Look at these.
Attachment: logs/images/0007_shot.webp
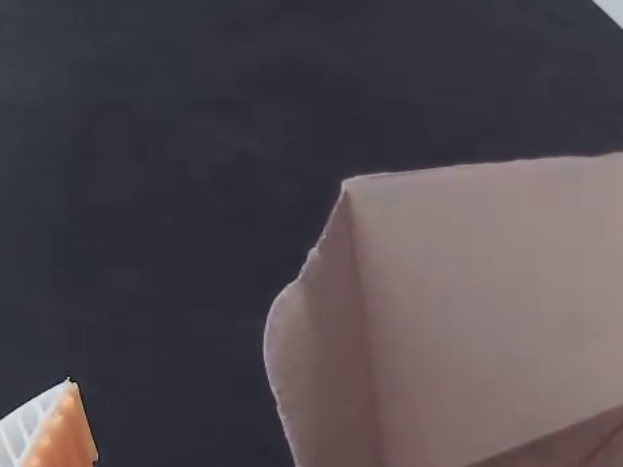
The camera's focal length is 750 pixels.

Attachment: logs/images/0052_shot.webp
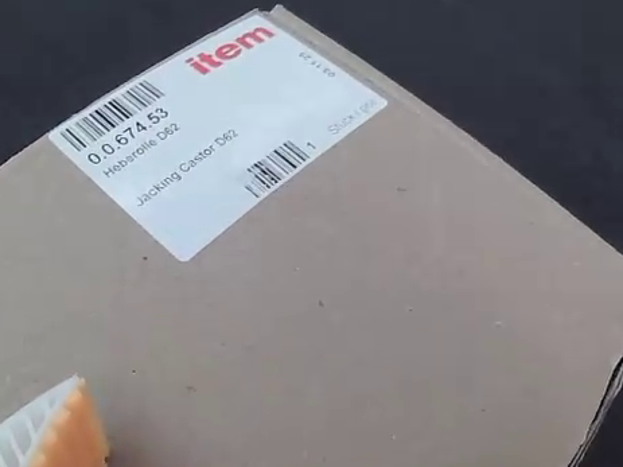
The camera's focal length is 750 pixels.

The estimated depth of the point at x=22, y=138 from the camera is 10 inches.
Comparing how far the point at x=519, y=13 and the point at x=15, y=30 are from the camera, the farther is the point at x=519, y=13.
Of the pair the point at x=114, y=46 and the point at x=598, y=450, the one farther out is the point at x=114, y=46.
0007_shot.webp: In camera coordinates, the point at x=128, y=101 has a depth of 23 inches.
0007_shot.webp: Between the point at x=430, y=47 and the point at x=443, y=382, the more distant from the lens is the point at x=430, y=47.
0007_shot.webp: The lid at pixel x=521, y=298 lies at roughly 12 inches from the camera.
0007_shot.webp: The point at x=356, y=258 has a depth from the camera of 11 inches.
